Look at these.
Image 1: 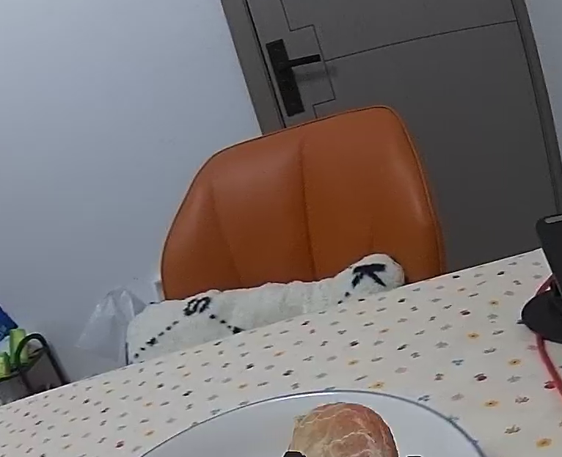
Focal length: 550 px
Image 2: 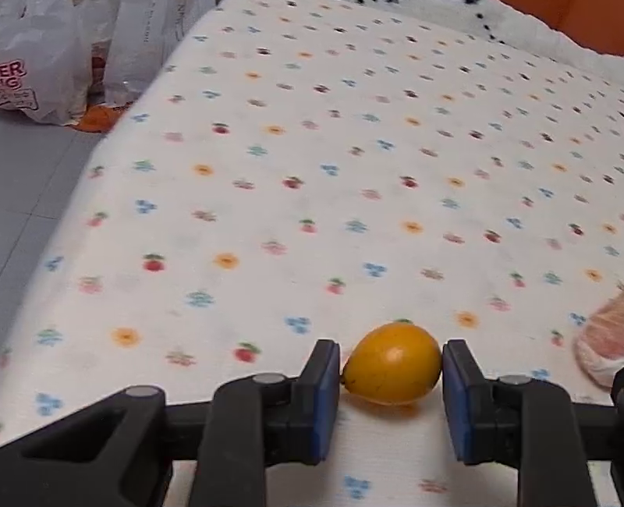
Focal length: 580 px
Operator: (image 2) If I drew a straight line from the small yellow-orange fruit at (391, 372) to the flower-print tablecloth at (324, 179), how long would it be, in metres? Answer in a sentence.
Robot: A string stretched from the small yellow-orange fruit at (391, 372) to the flower-print tablecloth at (324, 179) would measure 0.12 meters.
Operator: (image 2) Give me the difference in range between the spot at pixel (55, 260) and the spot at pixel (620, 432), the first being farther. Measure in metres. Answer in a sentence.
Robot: The depth of the spot at pixel (55, 260) exceeds that of the spot at pixel (620, 432) by 0.10 meters.
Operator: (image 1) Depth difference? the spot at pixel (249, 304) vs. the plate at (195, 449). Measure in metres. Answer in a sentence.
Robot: The distance from the camera to the spot at pixel (249, 304) minus the distance to the plate at (195, 449) comes out to 0.49 meters.
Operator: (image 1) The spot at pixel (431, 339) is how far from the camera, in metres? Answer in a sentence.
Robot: The spot at pixel (431, 339) is at a depth of 0.38 meters.
